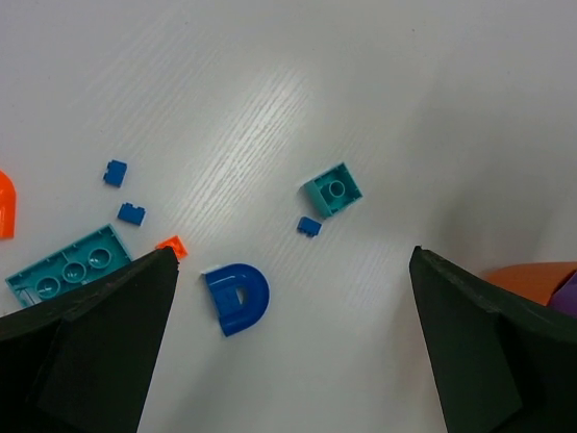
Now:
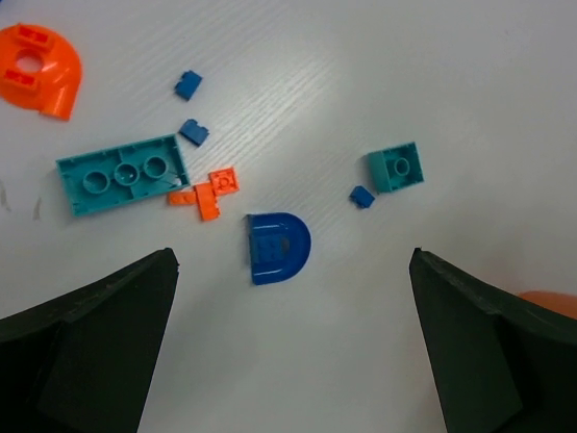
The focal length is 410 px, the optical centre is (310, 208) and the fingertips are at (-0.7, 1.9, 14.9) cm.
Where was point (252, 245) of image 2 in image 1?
[214, 300]
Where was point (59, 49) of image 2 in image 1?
out of view
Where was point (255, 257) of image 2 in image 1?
[217, 312]
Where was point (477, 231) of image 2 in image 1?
[432, 225]
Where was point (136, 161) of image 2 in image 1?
[82, 257]
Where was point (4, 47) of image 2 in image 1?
out of view
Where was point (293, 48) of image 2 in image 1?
[206, 110]
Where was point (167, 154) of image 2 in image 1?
[108, 243]
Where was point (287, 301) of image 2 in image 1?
[262, 342]
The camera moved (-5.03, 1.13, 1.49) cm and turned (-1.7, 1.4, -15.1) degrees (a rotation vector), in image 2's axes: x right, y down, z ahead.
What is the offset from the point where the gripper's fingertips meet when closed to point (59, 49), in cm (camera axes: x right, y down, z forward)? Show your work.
Same point in image 1: out of view, so can't triangulate
Estimated depth ~ 22.6 cm
Right of the camera ~ -14.0 cm
Down from the camera ~ -8.9 cm
From the fingertips = (right, down, depth) - fingertips = (-14.0, -8.9, 22.6) - (-0.7, 1.9, 14.9) = (-13.3, -10.8, 7.7) cm
Would the fingertips close on that exact spot? no
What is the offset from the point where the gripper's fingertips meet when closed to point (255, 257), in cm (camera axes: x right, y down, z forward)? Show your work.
Same point in image 1: (217, 312)
Lens distortion: small
With the camera's turn undone = (217, 312) rotated by (1.7, -1.4, 15.1) degrees = (185, 271)
Disparity in x = 185 - 255 = -70 px
Pixels from centre = 185 - 310 = -125 px
Depth = (focal length * move right - pixels from centre * move ahead) / disparity = (410 * (-5.03) - (-125) * 1.49) / (-70) = (-2062.3 - (-186.25)) / (-70) = -1876.05 / (-70) = 26.8 cm
Right of the camera = (x - centre x) * depth / focal length = (255 - 310) * 26.8 / 410 = -3.6 cm
Down from the camera = (y - centre y) * depth / focal length = (257 - 208) * 26.8 / 410 = 3.2 cm
From the fingertips = (right, down, depth) - fingertips = (-3.6, 3.2, 26.8) - (-0.7, 1.9, 14.9) = (-2.9, 1.3, 11.9) cm
Would the fingertips close on that exact spot? no
